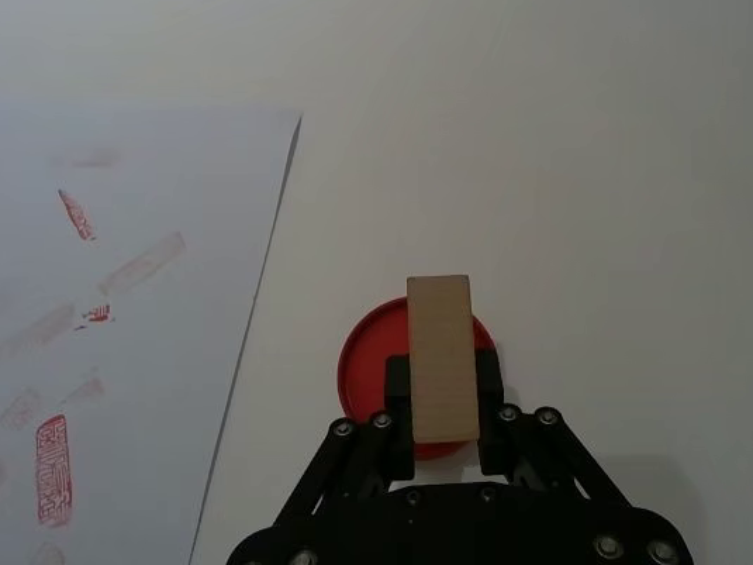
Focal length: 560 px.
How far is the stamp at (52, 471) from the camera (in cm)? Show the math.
Actual span ≈ 4.2 cm
Edge pixels: (49, 419), (57, 526)
Apparent span = √((57 - 49)² + (526 - 419)²) = 107 px
Depth = focal length × actual span / apparent span = 560 × 4.2 / 107 = 22.0 cm
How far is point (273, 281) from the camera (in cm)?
25.8
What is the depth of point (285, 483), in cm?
21.8
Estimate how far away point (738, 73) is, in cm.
29.6
